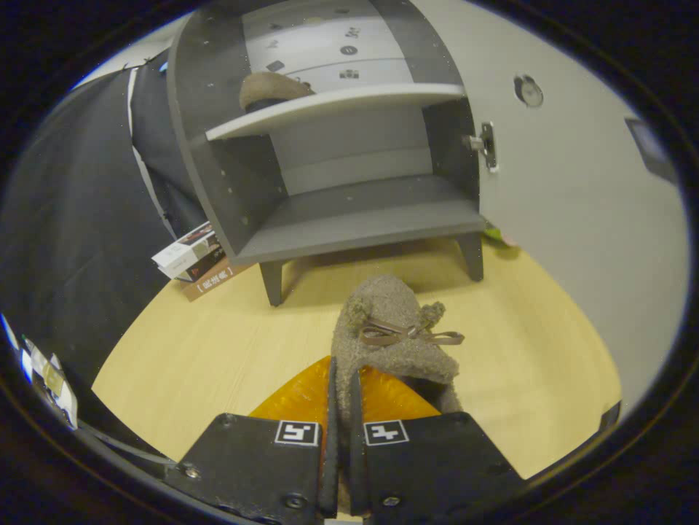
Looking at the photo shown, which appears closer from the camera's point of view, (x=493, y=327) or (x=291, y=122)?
(x=493, y=327)

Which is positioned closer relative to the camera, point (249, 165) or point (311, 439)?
point (311, 439)

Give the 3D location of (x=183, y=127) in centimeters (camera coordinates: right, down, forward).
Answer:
(-19.4, -19.0, 18.6)

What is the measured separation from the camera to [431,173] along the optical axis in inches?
19.99

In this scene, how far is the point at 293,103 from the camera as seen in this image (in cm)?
21.8

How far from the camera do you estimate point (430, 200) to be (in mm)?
352

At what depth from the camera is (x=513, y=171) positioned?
165 millimetres

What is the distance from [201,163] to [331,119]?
33.2cm

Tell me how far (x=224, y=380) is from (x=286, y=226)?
279 millimetres

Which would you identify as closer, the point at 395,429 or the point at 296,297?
the point at 395,429

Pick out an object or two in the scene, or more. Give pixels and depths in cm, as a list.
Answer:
- open shoe cabinet (333, 145): 47.8 cm

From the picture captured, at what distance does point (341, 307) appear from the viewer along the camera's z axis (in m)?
0.363

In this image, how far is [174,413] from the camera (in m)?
0.193

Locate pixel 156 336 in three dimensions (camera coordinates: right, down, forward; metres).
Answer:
(-0.391, 0.169, 0.345)

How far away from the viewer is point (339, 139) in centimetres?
46.9

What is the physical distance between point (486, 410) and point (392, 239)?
0.832 feet

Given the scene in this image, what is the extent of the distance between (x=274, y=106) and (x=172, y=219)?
93.5 cm

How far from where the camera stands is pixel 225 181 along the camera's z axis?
0.286m
